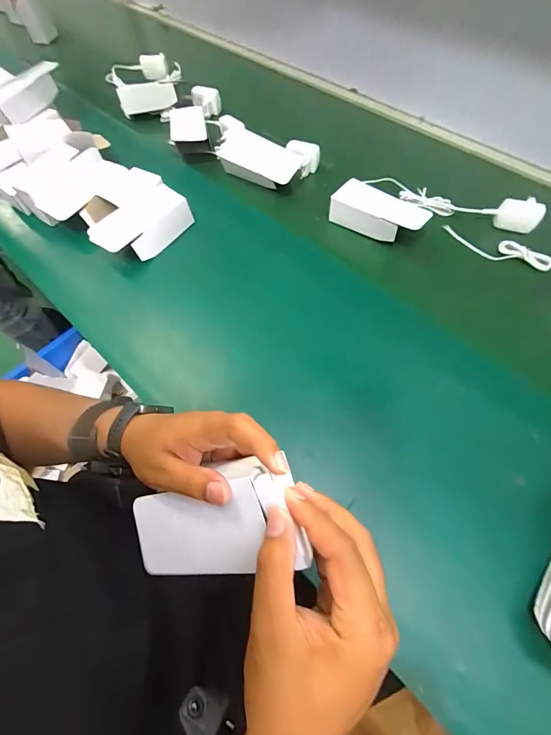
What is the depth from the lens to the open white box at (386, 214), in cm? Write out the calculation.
Edges: (334, 192), (420, 229)
True size across the line of sight ≈ 14.7 cm
Size in pixels = √((420 - 334)² + (229 - 192)²) = 94 px
Focal length ≈ 320 px
Distance = focal length × true size / size in pixels = 320 × 14.7 / 94 = 50.0 cm
